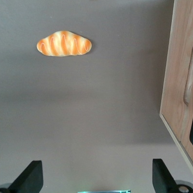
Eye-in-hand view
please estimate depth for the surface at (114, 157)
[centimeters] Approx. 62.3 cm
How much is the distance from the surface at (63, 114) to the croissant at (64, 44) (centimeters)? Approx. 21.7 cm
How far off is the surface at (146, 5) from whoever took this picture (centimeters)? Approx. 45.5 cm
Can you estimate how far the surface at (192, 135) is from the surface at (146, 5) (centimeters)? Approx. 33.7 cm
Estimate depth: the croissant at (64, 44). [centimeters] Approx. 46.6 cm
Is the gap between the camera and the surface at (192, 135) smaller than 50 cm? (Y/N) Y
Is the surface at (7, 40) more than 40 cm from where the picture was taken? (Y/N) Y
